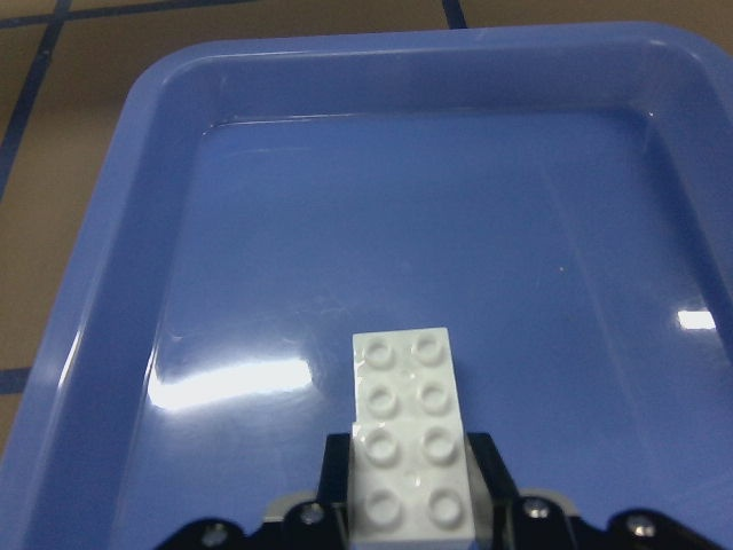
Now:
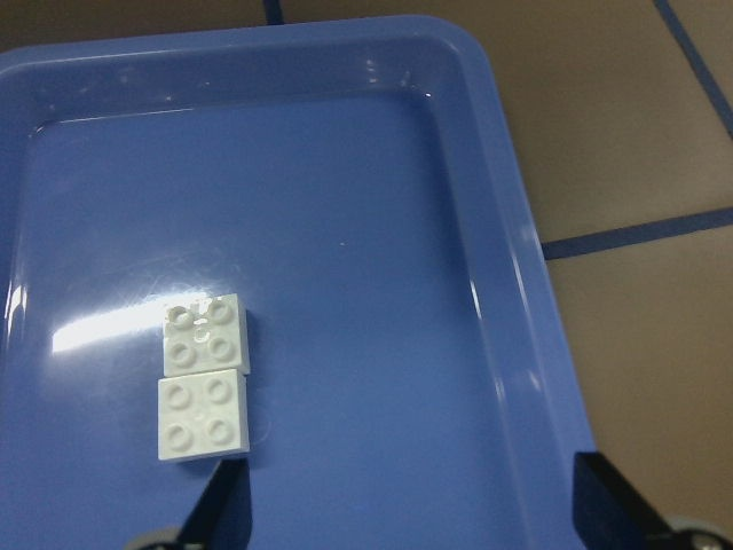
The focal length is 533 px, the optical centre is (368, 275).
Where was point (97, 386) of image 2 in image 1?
[264, 428]
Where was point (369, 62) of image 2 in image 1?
[586, 73]
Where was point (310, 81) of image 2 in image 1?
[514, 93]
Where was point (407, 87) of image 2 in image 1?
[625, 104]
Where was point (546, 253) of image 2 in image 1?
out of view
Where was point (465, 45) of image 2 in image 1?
[712, 52]
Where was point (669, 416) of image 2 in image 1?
out of view
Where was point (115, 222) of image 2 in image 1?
[289, 233]
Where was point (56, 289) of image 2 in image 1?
[218, 304]
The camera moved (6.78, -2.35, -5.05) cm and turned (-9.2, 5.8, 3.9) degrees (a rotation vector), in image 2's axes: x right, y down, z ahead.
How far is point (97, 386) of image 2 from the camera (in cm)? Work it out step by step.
Match in image 1: (264, 428)
Lens distortion: small
With the camera's turn undone = (264, 428) rotated by (9.2, -5.8, -3.9) degrees = (219, 350)
Parallax in x = 219 − 97 = 122 px
Pixels from centre = 219 − 368 = -149 px
Depth = (focal length × move right − pixels from centre × move ahead) / parallax = (533 × 6.78 − (-149) × (-5.05)) / 122 = (3613.74 − 752.45) / 122 = 2861.29 / 122 = 23.5 cm
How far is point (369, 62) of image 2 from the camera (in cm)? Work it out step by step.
Match in image 1: (586, 73)
Lens distortion: small
With the camera's turn undone = (586, 73) rotated by (9.2, -5.8, -3.9) degrees = (522, -36)
Parallax in x = 522 − 369 = 153 px
Pixels from centre = 522 − 368 = 154 px
Depth = (focal length × move right − pixels from centre × move ahead) / parallax = (533 × 6.78 − 154 × (-5.05)) / 153 = (3613.74 − (-777.7)) / 153 = 4391.44 / 153 = 28.7 cm
